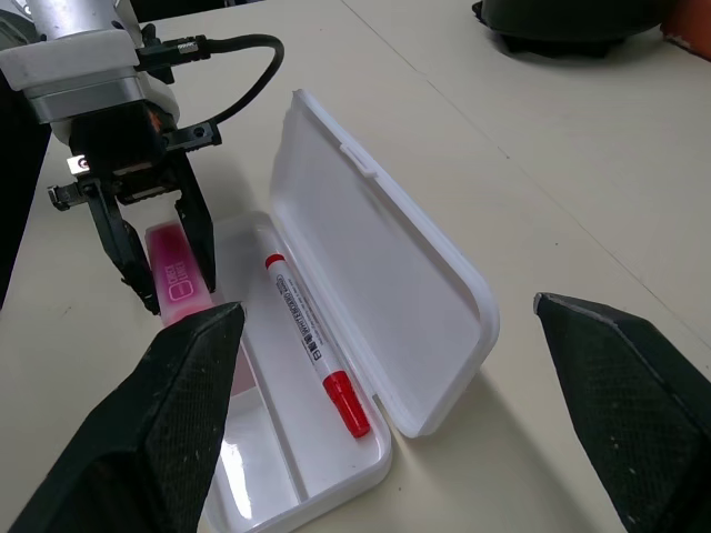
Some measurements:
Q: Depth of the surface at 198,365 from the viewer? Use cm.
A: From where the picture was taken, the surface at 198,365 is about 7.4 cm away.
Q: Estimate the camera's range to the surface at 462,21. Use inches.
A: The depth of the surface at 462,21 is 21.1 in.
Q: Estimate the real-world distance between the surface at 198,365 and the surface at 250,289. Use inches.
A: The surface at 198,365 and the surface at 250,289 sit about 8.0 in from each other.
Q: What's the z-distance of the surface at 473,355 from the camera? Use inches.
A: The surface at 473,355 is at a depth of 5.8 in.
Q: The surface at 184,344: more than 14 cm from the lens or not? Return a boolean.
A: False
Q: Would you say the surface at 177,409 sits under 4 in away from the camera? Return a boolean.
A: True
